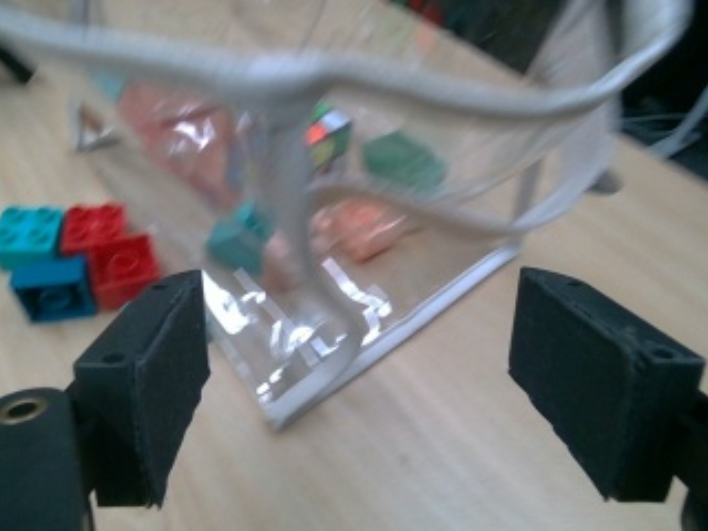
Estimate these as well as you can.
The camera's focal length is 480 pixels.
[request] Depth to the surface at (x=25, y=286), please. [metres] Answer in a sentence.
[reply] The camera is 0.210 meters from the surface at (x=25, y=286).
[request] The surface at (x=85, y=98) farther than the loose bricks at (x=65, y=259) by, in metres? Tell me briefly.
[reply] Roughly 0.058 meters.
[request] If you measured from the camera, would the surface at (x=419, y=25) or the surface at (x=45, y=138) be closer? Answer in a sentence.
[reply] The closer one is the surface at (x=45, y=138).
[request] Estimate, in the real 3D scene, the distance from the surface at (x=419, y=25) to the surface at (x=25, y=286). [metres] Tell me briefly.
[reply] Approximately 0.487 meters.
[request] Is it the case that the surface at (x=496, y=507) is closer to the camera than the surface at (x=36, y=171)? Write 1 for yes and 0 for no.
[reply] 1
[request] Depth to the surface at (x=242, y=509), please. [metres] Tell me briefly.
[reply] 0.198 meters, roughly.
[request] Could you work out the distance between the surface at (x=496, y=507) and the loose bricks at (x=65, y=259), in metres? Tell me briefly.
[reply] Around 0.234 meters.
